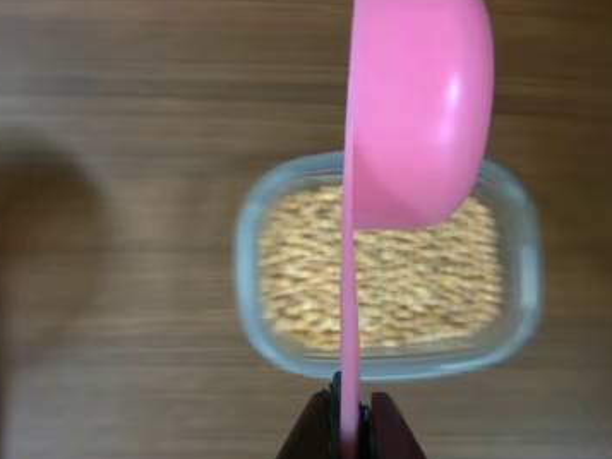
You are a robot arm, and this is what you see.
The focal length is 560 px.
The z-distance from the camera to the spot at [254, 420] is 35.8 cm.
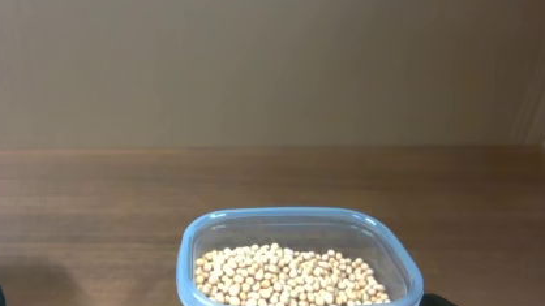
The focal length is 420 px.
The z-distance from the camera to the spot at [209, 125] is 62.3 cm.
